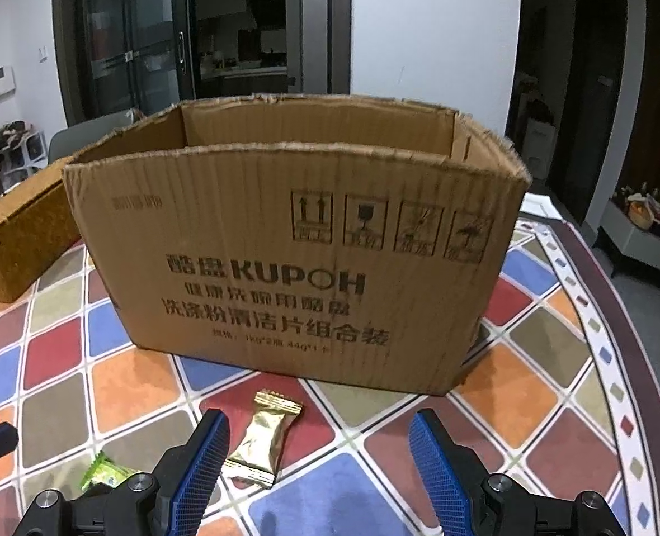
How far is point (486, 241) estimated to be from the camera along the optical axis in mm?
132

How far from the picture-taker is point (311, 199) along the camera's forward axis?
0.14 m

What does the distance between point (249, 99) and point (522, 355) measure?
0.29m

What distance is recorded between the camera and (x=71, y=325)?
0.821 ft

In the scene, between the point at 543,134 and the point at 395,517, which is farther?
the point at 543,134

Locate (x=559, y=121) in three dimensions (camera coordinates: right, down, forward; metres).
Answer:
(2.147, -1.489, 2.542)

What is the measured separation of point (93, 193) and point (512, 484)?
8.32 inches

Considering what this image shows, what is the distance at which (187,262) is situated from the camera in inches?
6.55

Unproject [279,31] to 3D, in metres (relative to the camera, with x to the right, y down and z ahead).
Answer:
(-0.487, -2.495, 2.946)

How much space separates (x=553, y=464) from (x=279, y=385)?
7.45 inches

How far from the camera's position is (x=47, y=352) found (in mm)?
222

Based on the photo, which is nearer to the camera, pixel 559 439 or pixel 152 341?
pixel 559 439

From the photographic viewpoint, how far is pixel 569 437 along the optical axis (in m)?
0.17

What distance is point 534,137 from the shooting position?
270.6 centimetres

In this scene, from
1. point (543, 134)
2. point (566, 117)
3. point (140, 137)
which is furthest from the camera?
point (543, 134)

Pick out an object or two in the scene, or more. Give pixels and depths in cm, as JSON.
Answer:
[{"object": "green packet", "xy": [105, 474], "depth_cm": 13.7}, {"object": "gold packet", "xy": [262, 439], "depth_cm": 16.9}]

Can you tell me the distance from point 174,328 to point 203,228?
88 mm

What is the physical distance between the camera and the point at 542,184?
110.86 inches
